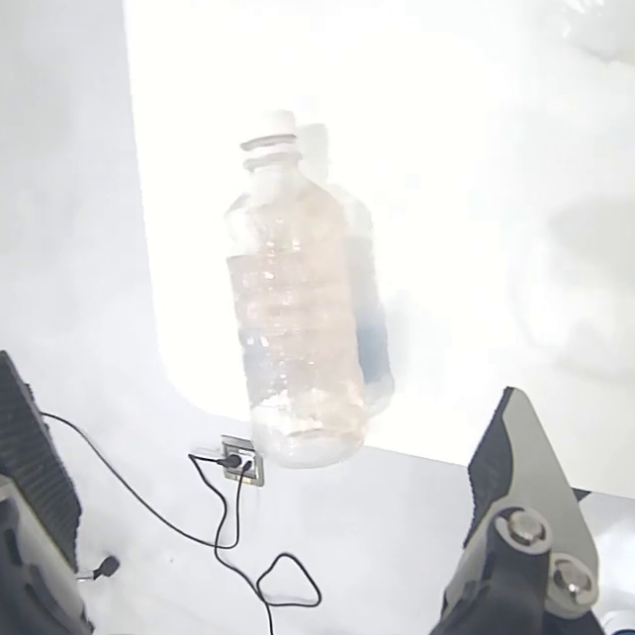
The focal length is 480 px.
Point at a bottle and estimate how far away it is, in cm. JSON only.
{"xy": [289, 231], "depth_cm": 24.1}
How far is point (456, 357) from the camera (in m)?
0.257
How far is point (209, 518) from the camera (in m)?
1.268
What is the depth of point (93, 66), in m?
1.020
